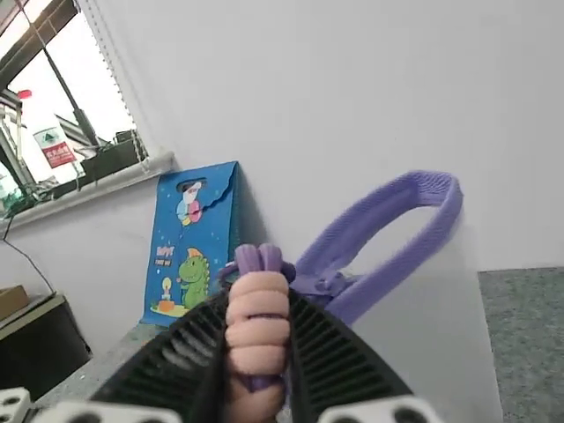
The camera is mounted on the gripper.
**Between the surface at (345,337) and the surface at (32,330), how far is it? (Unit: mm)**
1301

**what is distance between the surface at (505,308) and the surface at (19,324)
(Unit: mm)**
1153

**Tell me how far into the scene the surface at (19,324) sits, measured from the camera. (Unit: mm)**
1049

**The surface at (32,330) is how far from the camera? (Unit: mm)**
1121

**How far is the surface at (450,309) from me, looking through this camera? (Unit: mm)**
431

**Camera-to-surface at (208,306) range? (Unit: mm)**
107

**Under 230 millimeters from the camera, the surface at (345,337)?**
Yes.

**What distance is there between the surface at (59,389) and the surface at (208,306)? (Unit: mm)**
629

